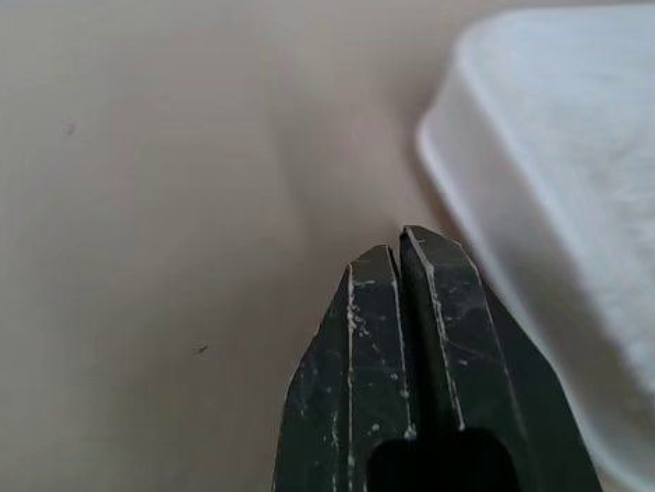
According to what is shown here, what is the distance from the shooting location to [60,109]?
12.9 cm

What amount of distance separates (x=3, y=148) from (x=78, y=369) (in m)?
0.06

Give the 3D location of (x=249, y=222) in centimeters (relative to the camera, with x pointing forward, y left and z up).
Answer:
(11.7, 1.6, 0.5)

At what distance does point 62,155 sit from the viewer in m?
0.12

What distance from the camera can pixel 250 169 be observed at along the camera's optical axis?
0.408ft

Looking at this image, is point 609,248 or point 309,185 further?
point 309,185

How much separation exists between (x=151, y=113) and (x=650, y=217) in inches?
4.25

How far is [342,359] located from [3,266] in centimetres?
7.8

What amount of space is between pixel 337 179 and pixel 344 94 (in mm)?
28

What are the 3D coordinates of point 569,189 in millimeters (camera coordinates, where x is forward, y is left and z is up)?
(91, -41, 10)

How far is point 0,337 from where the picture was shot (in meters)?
0.10

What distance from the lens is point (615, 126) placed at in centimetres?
10.1

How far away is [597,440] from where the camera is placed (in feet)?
0.27

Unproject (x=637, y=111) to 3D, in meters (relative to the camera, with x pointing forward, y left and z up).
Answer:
(0.105, -0.061, 0.027)

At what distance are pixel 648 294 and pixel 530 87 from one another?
0.160ft

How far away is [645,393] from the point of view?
74 mm

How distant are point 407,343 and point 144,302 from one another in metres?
0.06

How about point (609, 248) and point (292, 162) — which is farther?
point (292, 162)

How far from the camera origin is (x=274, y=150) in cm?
12.8

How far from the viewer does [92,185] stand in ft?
0.39

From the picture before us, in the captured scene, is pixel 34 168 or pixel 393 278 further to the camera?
pixel 34 168
